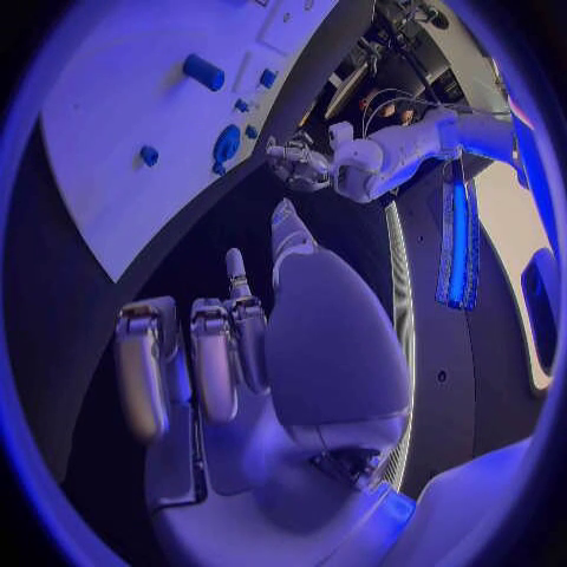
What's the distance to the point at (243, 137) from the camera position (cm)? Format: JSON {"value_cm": 29}
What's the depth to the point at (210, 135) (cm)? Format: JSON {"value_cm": 19}
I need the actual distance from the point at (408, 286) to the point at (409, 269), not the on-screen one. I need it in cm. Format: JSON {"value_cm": 19}
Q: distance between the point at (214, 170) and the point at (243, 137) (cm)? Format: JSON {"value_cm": 10}
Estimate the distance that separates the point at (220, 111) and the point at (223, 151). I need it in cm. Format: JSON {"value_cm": 7}
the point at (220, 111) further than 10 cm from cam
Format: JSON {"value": true}
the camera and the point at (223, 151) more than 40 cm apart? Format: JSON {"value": false}
